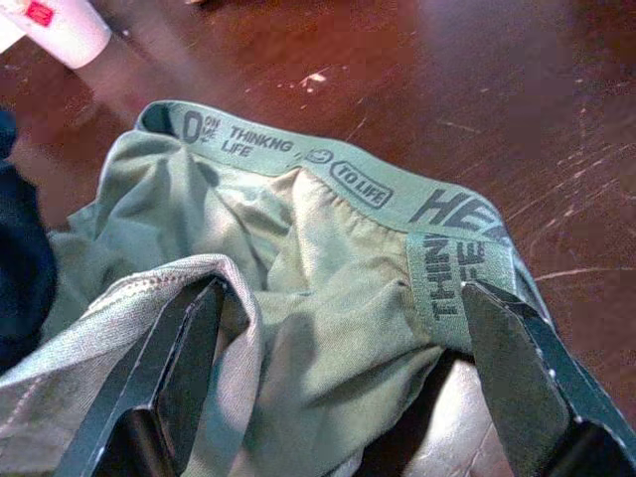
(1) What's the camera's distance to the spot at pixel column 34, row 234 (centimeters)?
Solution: 14.2 cm
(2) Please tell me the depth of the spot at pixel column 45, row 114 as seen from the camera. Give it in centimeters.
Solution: 41.7 cm
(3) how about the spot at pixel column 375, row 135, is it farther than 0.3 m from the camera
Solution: No
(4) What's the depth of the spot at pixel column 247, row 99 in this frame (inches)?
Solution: 11.0 in
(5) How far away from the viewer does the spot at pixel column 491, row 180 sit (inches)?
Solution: 6.7 in
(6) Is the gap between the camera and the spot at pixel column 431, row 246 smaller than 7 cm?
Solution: No
